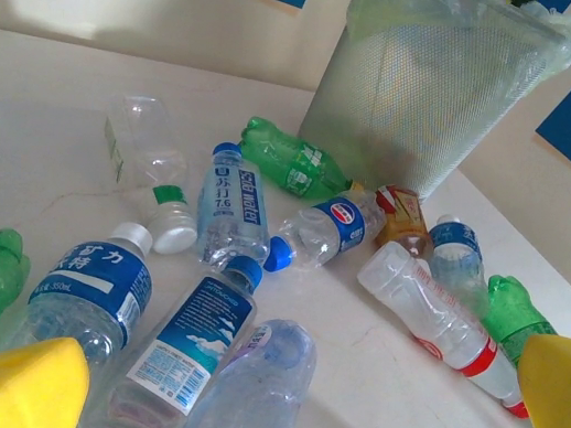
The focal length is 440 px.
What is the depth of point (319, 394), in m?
0.338
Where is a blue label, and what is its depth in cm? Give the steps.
Position in the image: (99, 273)
Edges: (56, 265), (145, 308)
Size in pixels = sqrt((145 - 56)^2 + (308 - 265)^2) = 99 px
Real size ≈ 6.0 cm
Distance = focal length * real size / size in pixels = 440 * 6.0 / 99 = 26.7 cm
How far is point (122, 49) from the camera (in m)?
0.632
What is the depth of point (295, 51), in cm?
76.1
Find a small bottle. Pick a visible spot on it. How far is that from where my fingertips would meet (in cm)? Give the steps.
Where the fingertips would meet: at (302, 359), depth ≈ 9.4 cm
Small bottle: at (452, 335), depth ≈ 39.8 cm
Forward = object depth - fingertip depth = 39.8 - 9.4 = 30.4 cm
Right of the fingertips ≈ 14.4 cm
Down from the fingertips ≈ 9.2 cm
Total distance = sqrt(forward^2 + right^2 + down^2) = sqrt(30.4^2 + 14.4^2 + 9.2^2) = 34.9 cm
